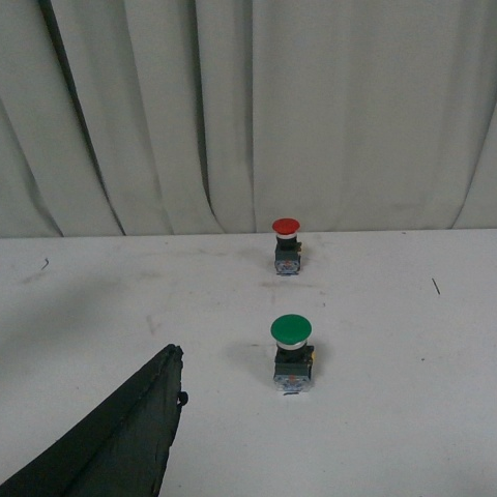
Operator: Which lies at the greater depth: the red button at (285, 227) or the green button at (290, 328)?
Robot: red button
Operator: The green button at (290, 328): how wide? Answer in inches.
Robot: 1.4
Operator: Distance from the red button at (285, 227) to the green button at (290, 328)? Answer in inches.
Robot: 8.4
